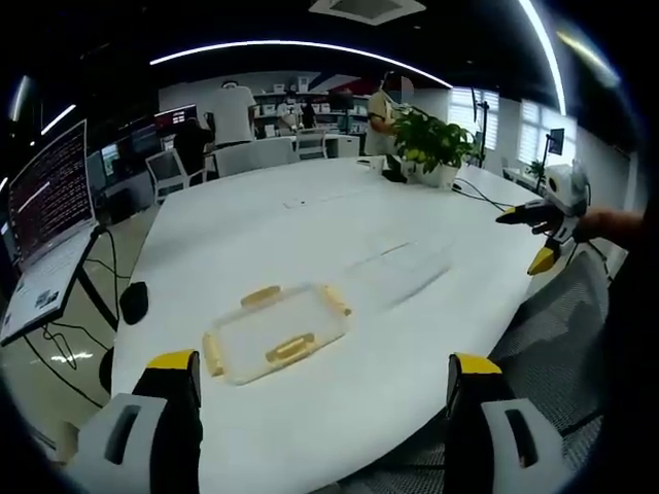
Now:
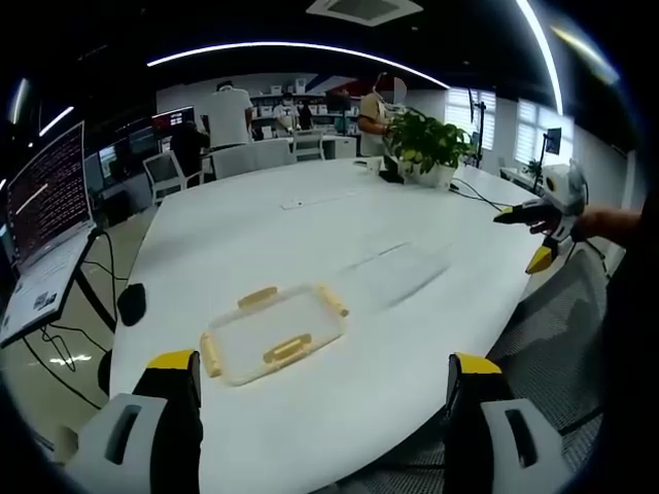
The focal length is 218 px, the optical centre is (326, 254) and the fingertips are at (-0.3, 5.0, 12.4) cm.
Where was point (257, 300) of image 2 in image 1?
[260, 298]
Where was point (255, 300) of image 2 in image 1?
[258, 298]
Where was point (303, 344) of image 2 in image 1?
[306, 343]
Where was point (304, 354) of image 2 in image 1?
[307, 353]
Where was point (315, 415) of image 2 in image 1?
[312, 414]
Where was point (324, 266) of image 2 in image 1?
[325, 266]
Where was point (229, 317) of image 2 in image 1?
[231, 316]
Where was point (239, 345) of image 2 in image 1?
[241, 344]
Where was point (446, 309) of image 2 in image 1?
[445, 310]
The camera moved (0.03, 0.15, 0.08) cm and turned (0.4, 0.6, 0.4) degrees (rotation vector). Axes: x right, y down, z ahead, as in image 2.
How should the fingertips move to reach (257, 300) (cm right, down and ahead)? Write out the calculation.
In image 1: (260, 298)
Lens distortion: small
With the camera's turn undone = (260, 298) rotated by (-0.4, -0.6, -0.4) degrees = (258, 300)
Disparity in x = 258 - 257 = 1 px, too small to triangulate
Depth by eye ~ 29.0 cm
Right of the camera ~ -9.5 cm
Down from the camera ~ 6.3 cm
From the fingertips = (right, down, depth) - fingertips = (-9.5, 6.3, 29.0) - (-0.3, 5.0, 12.4) = (-9.2, 1.3, 16.6) cm
Between the fingers? no
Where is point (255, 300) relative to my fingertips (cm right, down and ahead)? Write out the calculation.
In image 1: (258, 298)
Lens distortion: small
With the camera's turn undone = (258, 298) rotated by (-0.4, -0.6, -0.4) degrees = (256, 300)
Disparity in x = 256 - 255 = 1 px, too small to triangulate
Depth by eye ~ 28.8 cm
Right of the camera ~ -9.7 cm
Down from the camera ~ 6.3 cm
From the fingertips = (right, down, depth) - fingertips = (-9.7, 6.3, 28.8) - (-0.3, 5.0, 12.4) = (-9.4, 1.3, 16.4) cm
Between the fingers? no
